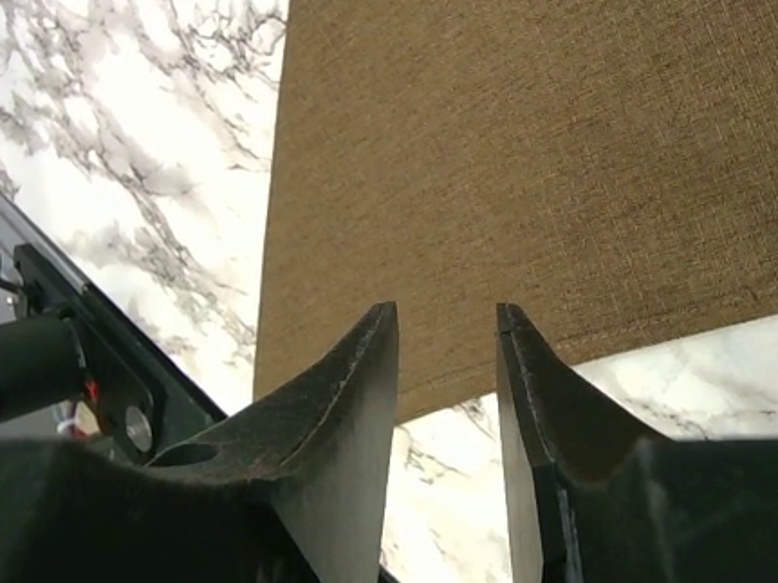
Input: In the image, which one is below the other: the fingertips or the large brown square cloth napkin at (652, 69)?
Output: The fingertips
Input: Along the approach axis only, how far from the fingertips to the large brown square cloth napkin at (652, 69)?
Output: 8 cm
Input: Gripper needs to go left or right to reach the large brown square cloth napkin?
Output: Right
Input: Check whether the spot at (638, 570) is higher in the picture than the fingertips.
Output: No
